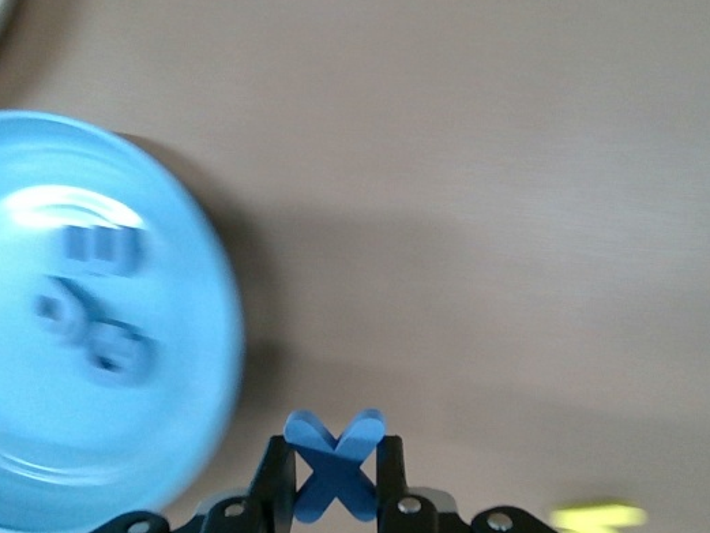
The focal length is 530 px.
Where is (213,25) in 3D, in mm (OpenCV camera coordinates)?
(-66, -112, 246)

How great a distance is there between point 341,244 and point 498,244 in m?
0.072

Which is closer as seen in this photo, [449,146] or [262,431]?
[449,146]

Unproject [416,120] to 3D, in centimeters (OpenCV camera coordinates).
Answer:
(2.8, -6.6, 23.9)

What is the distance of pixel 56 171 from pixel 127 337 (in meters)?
0.086

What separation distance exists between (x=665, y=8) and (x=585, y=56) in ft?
0.126

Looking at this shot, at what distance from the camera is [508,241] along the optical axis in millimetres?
239

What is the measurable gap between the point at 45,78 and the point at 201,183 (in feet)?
0.304

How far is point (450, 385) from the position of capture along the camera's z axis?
0.812ft

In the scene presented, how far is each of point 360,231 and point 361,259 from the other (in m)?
0.013

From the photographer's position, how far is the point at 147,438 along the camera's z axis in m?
0.255

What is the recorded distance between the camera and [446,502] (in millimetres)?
185

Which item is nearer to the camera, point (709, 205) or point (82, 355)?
point (709, 205)

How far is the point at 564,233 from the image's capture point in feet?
0.773

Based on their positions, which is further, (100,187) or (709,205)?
(100,187)

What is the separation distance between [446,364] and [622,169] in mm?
118

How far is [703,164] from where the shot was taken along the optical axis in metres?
0.226

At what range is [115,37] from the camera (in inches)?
9.95

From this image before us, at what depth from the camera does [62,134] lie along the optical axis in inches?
9.39

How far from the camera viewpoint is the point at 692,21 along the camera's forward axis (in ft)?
0.727

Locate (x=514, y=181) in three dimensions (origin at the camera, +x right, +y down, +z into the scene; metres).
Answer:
(0.072, -0.038, 0.236)
